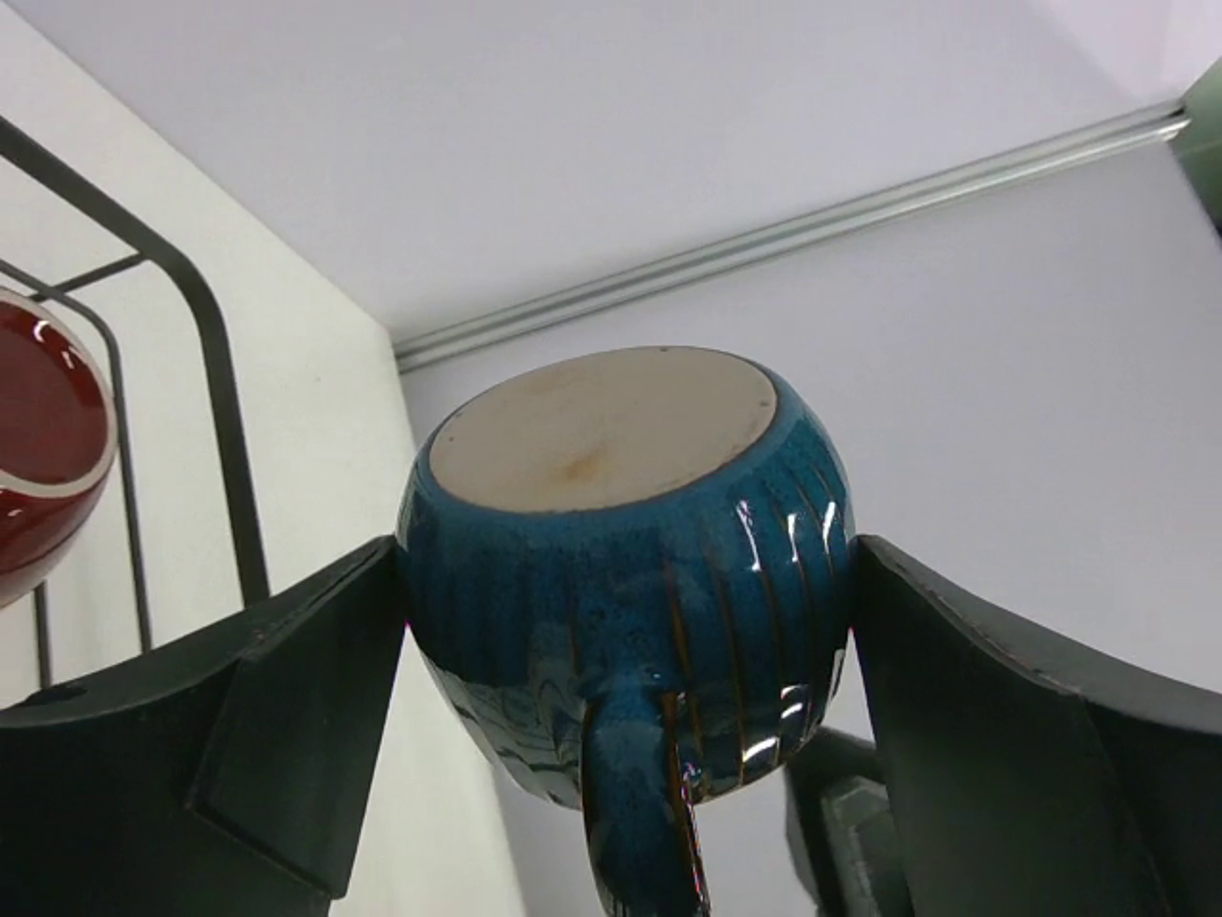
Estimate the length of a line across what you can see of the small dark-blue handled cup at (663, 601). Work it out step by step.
Real size ≈ 8.4 cm
Opposite edges: (498, 386), (784, 759)
Size in the image = √((784 − 498)² + (759 − 386)²) = 470 px
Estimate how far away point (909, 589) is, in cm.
11.1
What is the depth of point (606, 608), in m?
0.104
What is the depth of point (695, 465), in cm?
11.3
